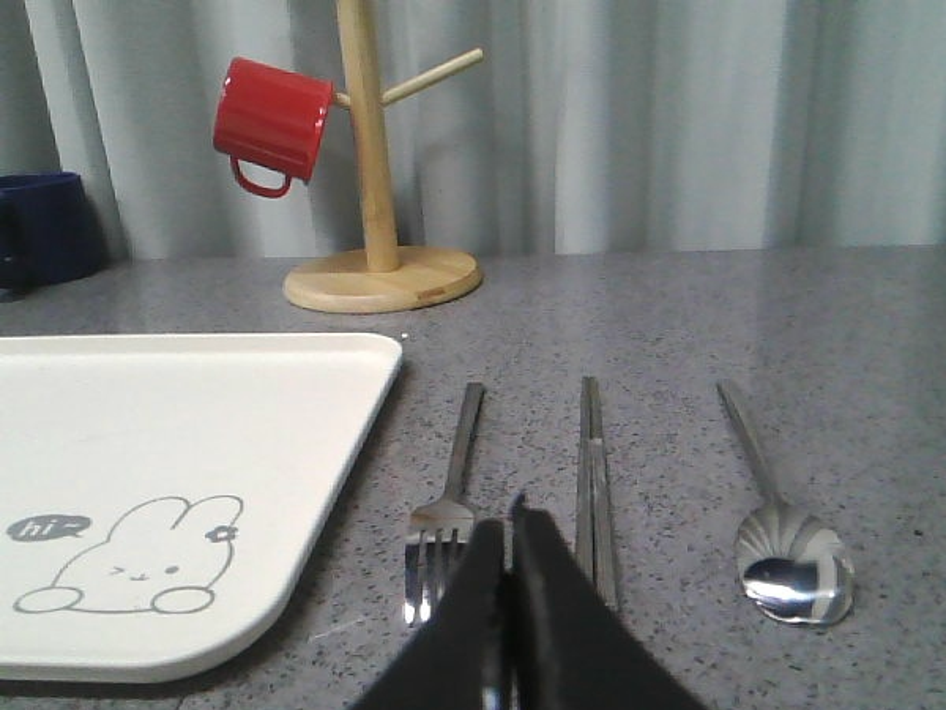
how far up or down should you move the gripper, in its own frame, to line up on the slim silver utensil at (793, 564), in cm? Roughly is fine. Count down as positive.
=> 8
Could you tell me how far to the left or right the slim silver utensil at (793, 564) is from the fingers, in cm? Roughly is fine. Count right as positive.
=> 9
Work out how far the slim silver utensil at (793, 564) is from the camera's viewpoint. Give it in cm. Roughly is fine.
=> 26
